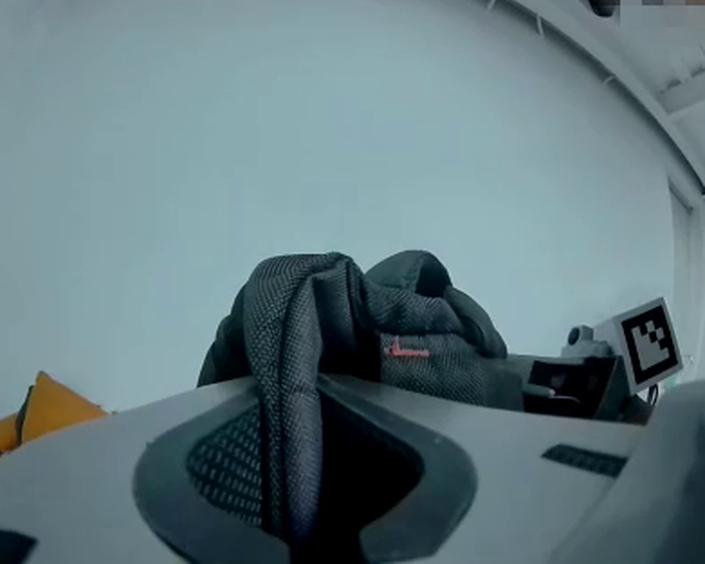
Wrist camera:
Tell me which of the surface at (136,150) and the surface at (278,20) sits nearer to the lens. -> The surface at (136,150)
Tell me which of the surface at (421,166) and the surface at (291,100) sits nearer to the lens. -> The surface at (291,100)
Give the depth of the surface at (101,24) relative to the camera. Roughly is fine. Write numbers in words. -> Four hundred forty-five millimetres
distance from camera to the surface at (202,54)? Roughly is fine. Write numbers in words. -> Five hundred eighty-eight millimetres
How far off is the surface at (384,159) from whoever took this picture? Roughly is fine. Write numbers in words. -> Seven hundred seventy-one millimetres
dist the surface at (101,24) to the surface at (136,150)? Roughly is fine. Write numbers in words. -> Six hundred thirty-two millimetres
